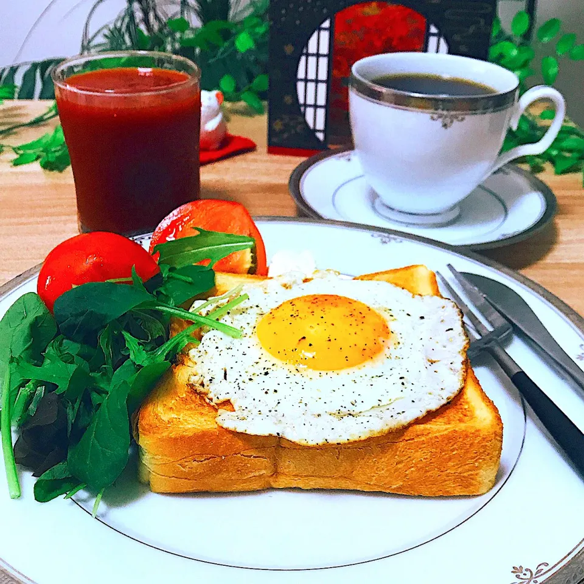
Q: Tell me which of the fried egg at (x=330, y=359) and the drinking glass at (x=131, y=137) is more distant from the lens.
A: The drinking glass.
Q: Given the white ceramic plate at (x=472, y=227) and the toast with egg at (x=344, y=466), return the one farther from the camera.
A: The white ceramic plate.
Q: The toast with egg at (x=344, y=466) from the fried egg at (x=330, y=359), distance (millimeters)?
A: ~40 millimeters.
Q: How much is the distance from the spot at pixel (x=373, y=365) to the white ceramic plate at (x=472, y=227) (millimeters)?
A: ~152 millimeters.
